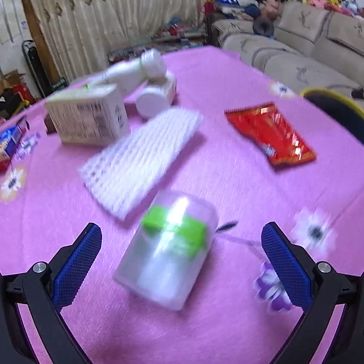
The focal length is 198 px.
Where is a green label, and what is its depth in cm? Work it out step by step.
Location: (175, 226)
Endpoints: (143, 218), (206, 244)
Size in the image = sqrt((206 - 143)^2 + (244 - 218)^2) = 68 px
True size: about 4.3 cm
Distance = focal length * true size / size in the image = 198 * 4.3 / 68 = 12.5 cm
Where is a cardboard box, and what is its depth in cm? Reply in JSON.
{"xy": [87, 117], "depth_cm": 21.0}
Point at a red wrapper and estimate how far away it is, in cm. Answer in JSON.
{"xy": [271, 133], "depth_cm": 22.1}
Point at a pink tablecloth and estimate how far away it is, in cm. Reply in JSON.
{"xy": [245, 313], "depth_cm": 11.3}
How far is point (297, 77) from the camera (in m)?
0.981
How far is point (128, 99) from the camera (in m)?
0.316
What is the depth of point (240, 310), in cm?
11.5
